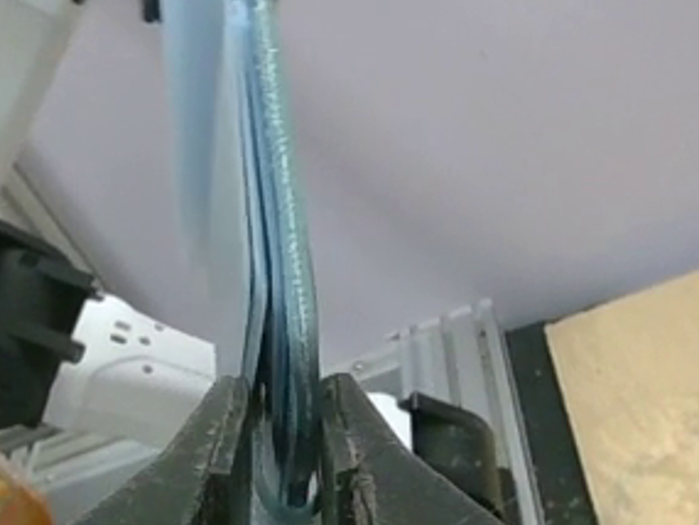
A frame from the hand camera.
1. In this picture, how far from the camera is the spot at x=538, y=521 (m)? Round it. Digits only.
0.66
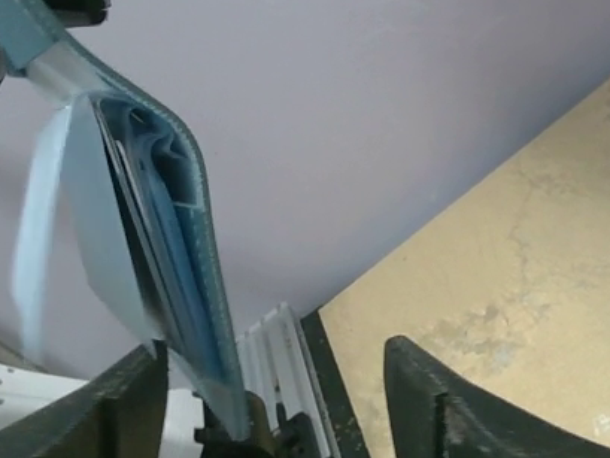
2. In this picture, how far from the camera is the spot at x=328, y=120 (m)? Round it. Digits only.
0.67
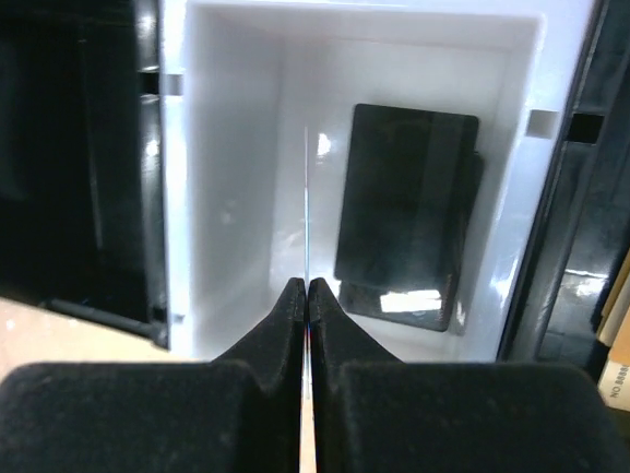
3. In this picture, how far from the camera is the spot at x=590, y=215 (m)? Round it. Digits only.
0.18
